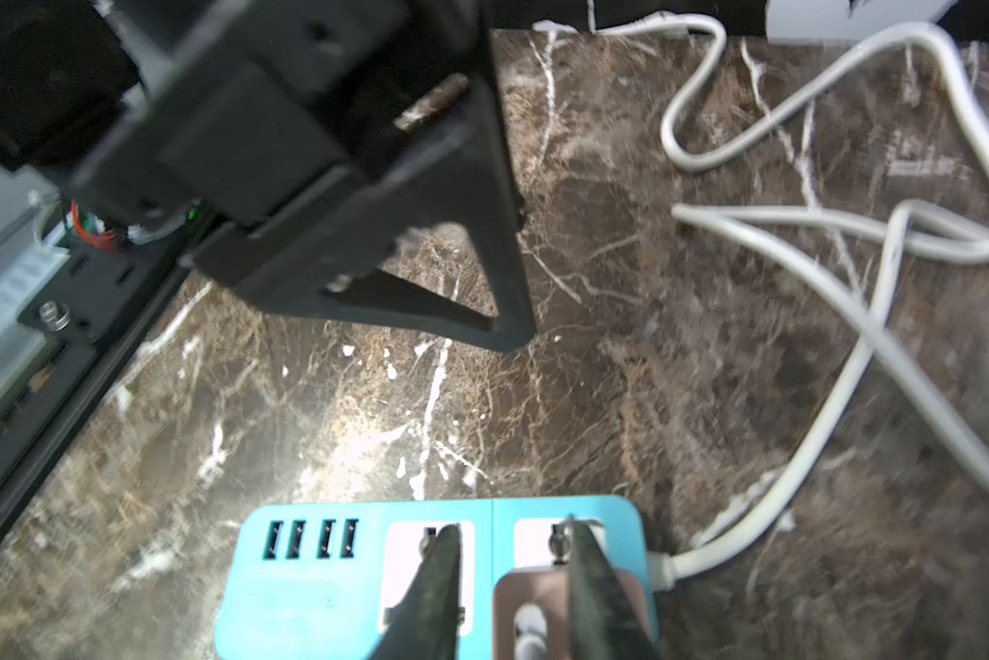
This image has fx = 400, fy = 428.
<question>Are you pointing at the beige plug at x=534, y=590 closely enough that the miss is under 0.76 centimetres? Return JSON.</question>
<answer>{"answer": false}</answer>
